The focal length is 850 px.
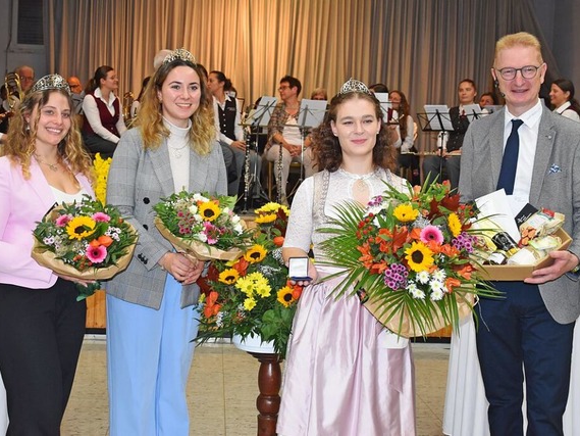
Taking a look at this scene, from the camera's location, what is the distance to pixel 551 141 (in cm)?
316

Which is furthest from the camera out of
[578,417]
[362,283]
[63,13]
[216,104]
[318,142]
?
[63,13]

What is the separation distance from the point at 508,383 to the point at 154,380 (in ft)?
4.44

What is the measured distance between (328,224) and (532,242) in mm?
702

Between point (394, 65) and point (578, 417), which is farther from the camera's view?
point (394, 65)

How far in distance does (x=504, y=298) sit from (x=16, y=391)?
175 centimetres

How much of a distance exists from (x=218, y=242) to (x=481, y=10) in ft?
40.7

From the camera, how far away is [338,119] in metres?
3.13

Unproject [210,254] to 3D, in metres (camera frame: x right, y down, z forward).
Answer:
(-0.29, 0.13, 3.08)

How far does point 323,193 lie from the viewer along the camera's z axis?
10.2 ft

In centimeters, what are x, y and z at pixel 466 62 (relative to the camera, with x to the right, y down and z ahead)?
(300, -264, 1452)

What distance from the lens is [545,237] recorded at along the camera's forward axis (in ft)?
9.47

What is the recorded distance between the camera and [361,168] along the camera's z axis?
3160 mm

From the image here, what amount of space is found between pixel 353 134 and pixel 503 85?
622 mm

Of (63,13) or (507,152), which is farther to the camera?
(63,13)

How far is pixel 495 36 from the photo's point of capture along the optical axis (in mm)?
14536

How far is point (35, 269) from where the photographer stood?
293cm

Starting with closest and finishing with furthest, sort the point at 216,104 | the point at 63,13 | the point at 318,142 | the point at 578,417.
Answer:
the point at 318,142 < the point at 578,417 < the point at 216,104 < the point at 63,13

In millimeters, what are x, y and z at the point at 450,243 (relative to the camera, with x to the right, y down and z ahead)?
(509, 81, 2711)

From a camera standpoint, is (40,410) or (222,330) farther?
(222,330)

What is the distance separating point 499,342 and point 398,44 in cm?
1180

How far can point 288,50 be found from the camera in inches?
559

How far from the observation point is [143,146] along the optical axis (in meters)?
3.33
